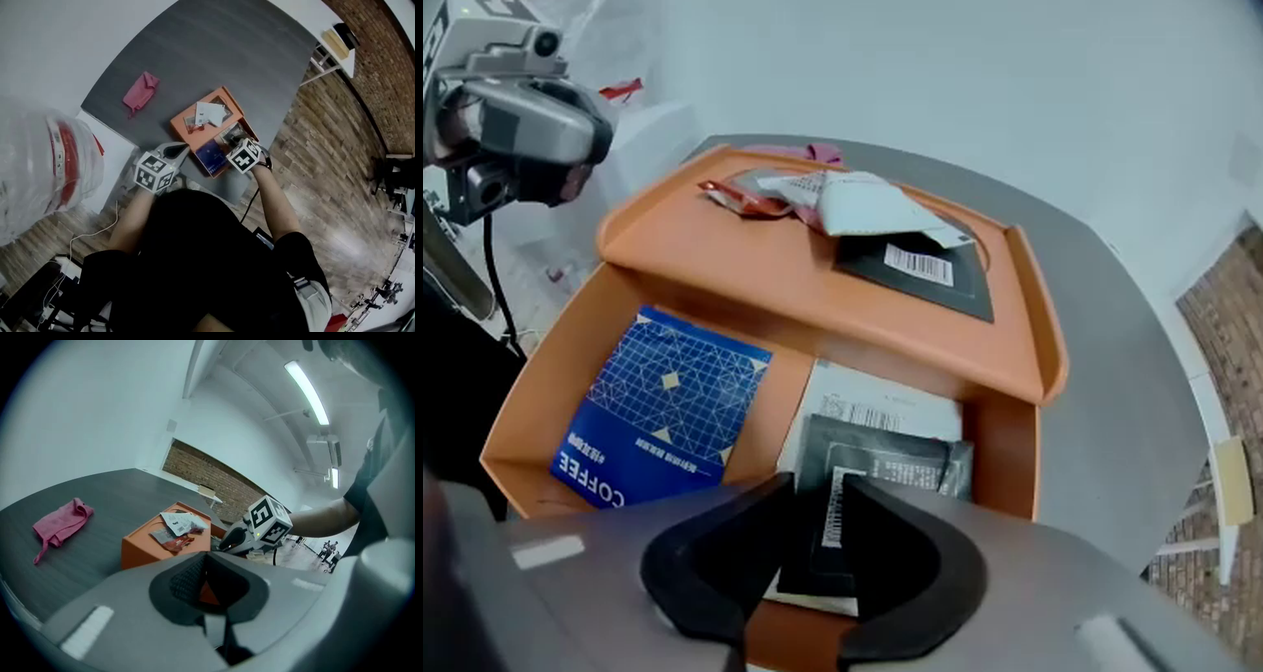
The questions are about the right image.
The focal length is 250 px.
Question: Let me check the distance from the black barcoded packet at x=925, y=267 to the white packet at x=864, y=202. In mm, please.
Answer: 43

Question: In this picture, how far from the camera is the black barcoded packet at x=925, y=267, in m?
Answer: 0.119

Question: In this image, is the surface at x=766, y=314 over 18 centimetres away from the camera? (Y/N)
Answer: N.

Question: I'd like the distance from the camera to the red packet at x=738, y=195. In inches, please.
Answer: 4.9

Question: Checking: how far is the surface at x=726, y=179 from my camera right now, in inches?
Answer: 5.8

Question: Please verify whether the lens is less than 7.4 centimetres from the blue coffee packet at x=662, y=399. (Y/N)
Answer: N.

